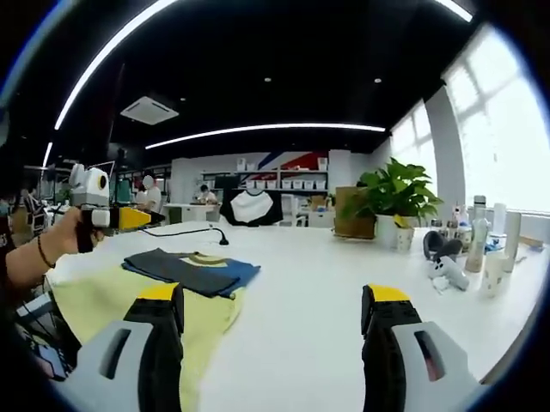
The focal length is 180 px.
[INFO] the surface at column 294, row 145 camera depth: 529.4 centimetres
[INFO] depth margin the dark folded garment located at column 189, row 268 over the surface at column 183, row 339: 22.9 centimetres
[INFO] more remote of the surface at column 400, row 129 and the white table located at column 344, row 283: the surface at column 400, row 129
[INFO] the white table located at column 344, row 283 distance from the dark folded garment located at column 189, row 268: 35.7 centimetres
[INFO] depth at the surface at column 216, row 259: 46.6 centimetres
